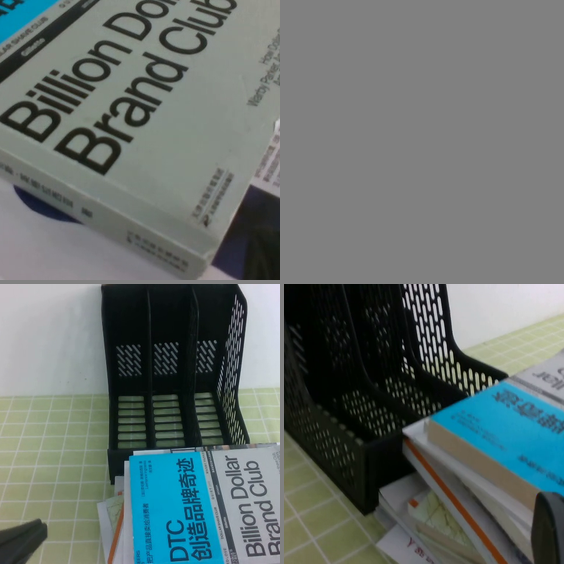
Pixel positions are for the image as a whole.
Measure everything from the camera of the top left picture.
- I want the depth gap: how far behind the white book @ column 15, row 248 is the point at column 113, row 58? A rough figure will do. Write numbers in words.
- forty-four millimetres
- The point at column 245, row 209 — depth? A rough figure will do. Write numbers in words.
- one hundred seventy-three millimetres
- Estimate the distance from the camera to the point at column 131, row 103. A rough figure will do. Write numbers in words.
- one hundred eighty-three millimetres
